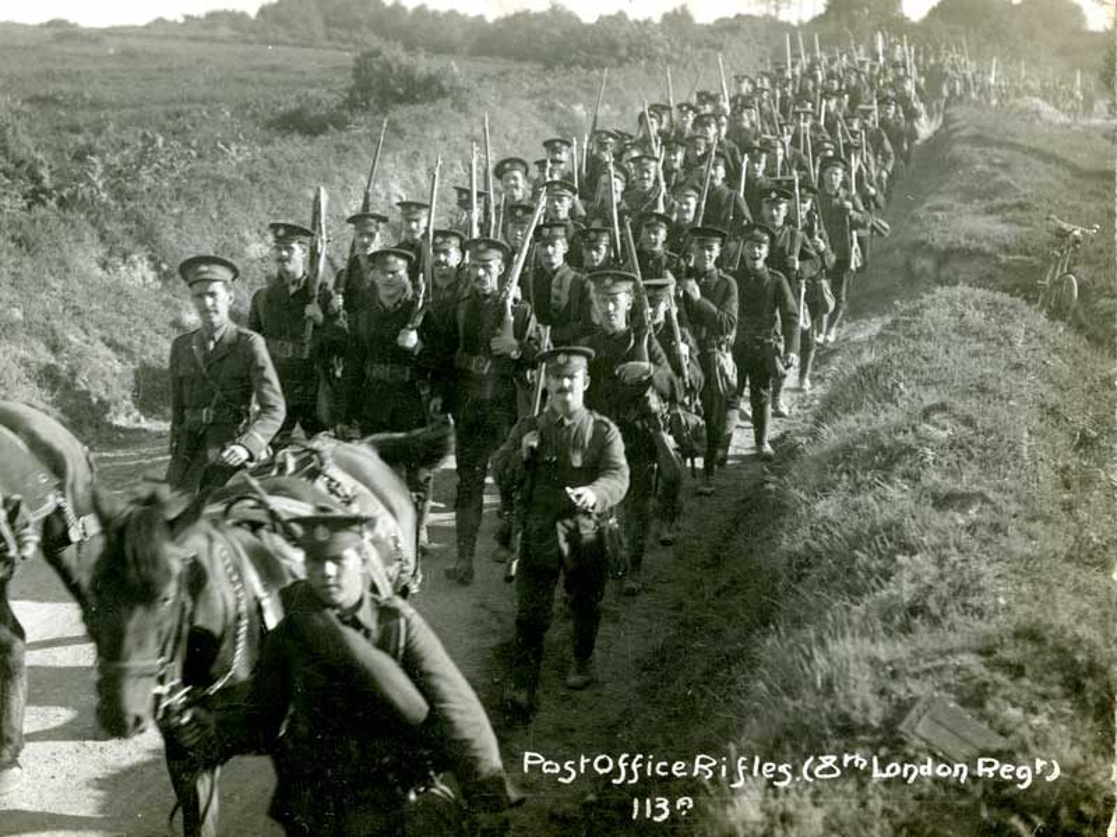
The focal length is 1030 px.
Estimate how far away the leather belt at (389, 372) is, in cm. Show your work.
Edges: (364, 370), (413, 375)
Physical span ≈ 36.2 cm
Apparent span = sqrt((413 - 364)^2 + (375 - 370)^2) = 49 px
Depth = focal length * physical span / apparent span = 1030 * 36.2 / 49 = 760.9 cm
